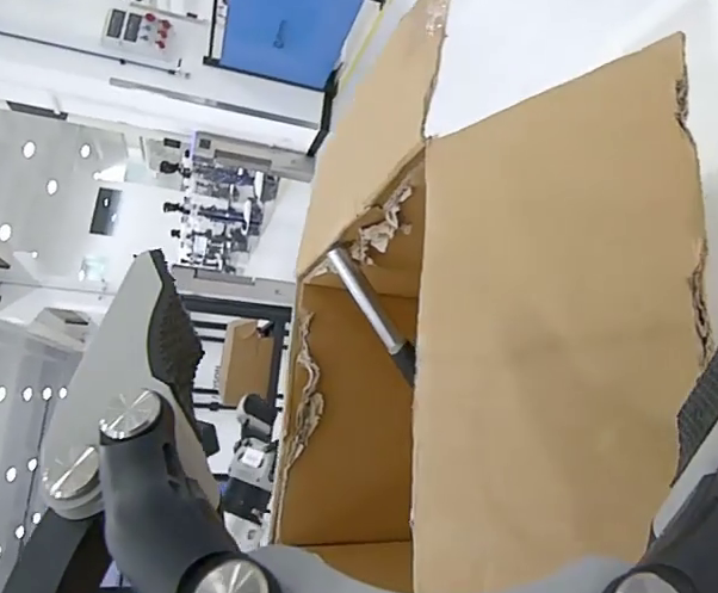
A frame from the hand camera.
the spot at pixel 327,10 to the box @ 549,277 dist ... 440.6 centimeters.
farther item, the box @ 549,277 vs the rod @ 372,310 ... The rod.
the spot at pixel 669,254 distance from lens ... 15.4 centimeters.
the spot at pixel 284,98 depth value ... 470.1 centimeters.
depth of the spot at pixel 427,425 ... 22.7 centimeters.
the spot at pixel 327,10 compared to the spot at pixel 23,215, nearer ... The spot at pixel 327,10.
